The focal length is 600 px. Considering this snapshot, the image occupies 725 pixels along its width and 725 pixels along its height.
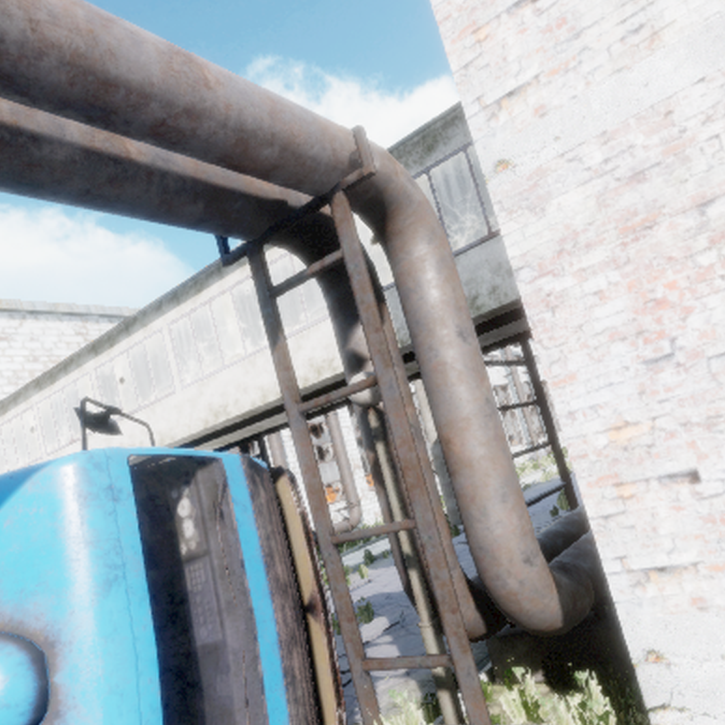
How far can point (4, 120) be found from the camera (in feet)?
11.8

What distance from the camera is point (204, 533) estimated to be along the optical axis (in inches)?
195

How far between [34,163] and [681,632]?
493 centimetres

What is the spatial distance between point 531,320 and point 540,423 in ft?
164

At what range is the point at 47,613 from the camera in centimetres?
387

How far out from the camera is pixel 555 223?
13.6ft

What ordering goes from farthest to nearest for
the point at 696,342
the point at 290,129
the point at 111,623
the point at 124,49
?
the point at 290,129, the point at 111,623, the point at 696,342, the point at 124,49

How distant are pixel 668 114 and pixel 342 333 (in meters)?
3.27

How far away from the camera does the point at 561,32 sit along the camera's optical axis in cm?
412

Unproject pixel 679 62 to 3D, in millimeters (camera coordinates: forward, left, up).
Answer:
(3647, -2001, 1879)

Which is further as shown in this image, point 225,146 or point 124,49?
point 225,146

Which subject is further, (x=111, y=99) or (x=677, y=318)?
(x=677, y=318)

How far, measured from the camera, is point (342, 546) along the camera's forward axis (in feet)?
83.5

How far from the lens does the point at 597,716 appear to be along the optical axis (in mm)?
4299

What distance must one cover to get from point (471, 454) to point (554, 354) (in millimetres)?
1234

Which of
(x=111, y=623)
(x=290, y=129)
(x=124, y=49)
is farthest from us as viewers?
(x=290, y=129)

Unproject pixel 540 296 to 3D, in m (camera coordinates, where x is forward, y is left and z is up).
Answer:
(4.23, -1.30, 0.47)

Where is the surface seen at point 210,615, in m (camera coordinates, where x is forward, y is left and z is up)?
(4.77, 1.17, -2.00)

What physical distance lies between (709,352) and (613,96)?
181cm

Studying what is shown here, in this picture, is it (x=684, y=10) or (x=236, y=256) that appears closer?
(x=684, y=10)

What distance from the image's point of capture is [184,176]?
4.49 metres

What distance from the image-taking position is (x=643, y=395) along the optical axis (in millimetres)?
3783

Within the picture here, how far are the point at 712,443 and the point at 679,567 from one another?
0.84m
